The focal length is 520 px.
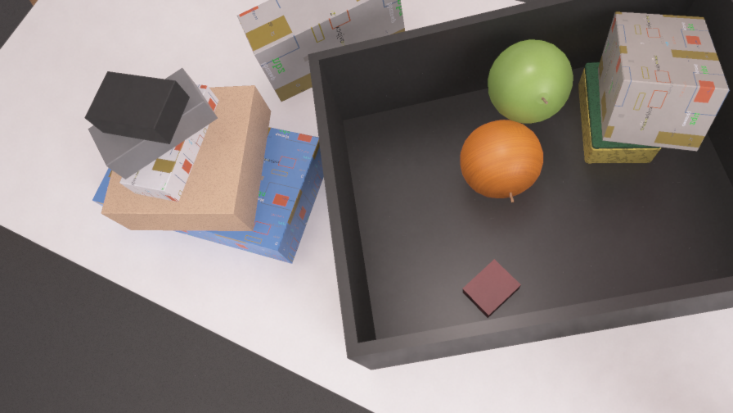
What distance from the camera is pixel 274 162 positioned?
56.6cm

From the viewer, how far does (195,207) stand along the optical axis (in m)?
0.501

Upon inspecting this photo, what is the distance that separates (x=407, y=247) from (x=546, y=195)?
0.156 meters

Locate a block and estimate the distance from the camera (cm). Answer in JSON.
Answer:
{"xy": [491, 288], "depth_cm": 50.8}

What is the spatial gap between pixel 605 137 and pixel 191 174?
1.290 feet

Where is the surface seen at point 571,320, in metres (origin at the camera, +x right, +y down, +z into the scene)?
(0.158, 0.088, 0.402)

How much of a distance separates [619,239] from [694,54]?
0.598 feet

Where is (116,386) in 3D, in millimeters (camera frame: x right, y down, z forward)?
(-726, 521, 1510)

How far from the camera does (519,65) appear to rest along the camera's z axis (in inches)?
18.80

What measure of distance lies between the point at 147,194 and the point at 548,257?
404 mm

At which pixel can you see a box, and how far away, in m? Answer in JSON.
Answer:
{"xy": [312, 31], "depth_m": 0.576}

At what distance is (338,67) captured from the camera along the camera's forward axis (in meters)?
0.536

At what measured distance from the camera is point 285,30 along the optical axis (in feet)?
1.884

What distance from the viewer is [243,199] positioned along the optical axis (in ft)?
1.689

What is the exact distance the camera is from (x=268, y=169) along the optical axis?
22.21 inches

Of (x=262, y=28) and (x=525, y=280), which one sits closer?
(x=525, y=280)

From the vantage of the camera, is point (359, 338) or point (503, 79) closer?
point (359, 338)

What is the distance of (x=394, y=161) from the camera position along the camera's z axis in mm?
596
